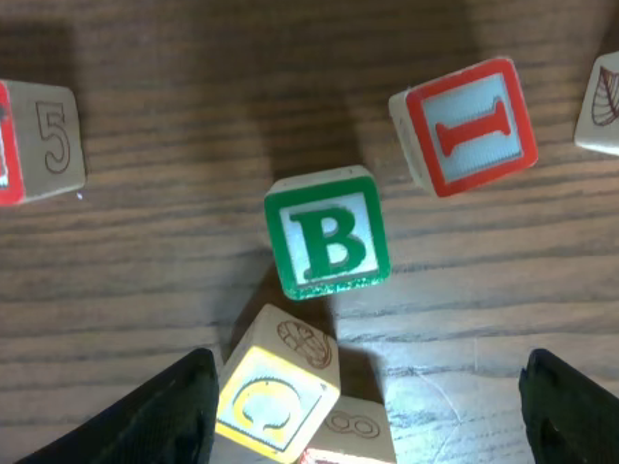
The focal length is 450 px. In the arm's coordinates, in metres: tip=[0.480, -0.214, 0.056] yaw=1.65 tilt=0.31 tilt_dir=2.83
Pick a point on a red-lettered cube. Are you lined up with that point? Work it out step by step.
Red-lettered cube: at (2, 123)
Going straight down, the gripper lands at: (342, 287)
Offset right in the image ≈ -0.083 m
Offset up in the image ≈ 0.053 m
Image right, in the arm's axes = (cos(yaw), sin(yaw)) = (cos(1.65), sin(1.65)) = (-0.079, 0.997)
Image up, in the arm's axes = (-sin(yaw), cos(yaw)) = (-0.997, -0.079)
Move = offset right · image right + offset up · image up = -0.083 · (-0.079, 0.997) + 0.053 · (-0.997, -0.079) = (-0.046, -0.087) m
Target = tip + move = (0.480, -0.214) + (-0.046, -0.087) = (0.434, -0.301) m
Distance to move = √((-0.046)² + (-0.087)²) = 0.098 m
Lined up (within 0.02 m)? 0.098 ≥ 0.02, so no
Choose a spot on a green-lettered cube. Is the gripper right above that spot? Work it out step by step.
Green-lettered cube: at (325, 222)
Going straight down, the gripper lands at: (342, 287)
Offset right in the image ≈ -0.007 m
Offset up in the image ≈ 0.029 m
Image right, in the arm's axes = (cos(yaw), sin(yaw)) = (cos(1.65), sin(1.65)) = (-0.079, 0.997)
Image up, in the arm's axes = (-sin(yaw), cos(yaw)) = (-0.997, -0.079)
Move = offset right · image right + offset up · image up = -0.007 · (-0.079, 0.997) + 0.029 · (-0.997, -0.079) = (-0.028, -0.009) m
Target = tip + move = (0.480, -0.214) + (-0.028, -0.009) = (0.452, -0.223) m
Distance to move = √((-0.028)² + (-0.009)²) = 0.029 m
Lined up (within 0.02 m)? 0.029 ≥ 0.02, so no
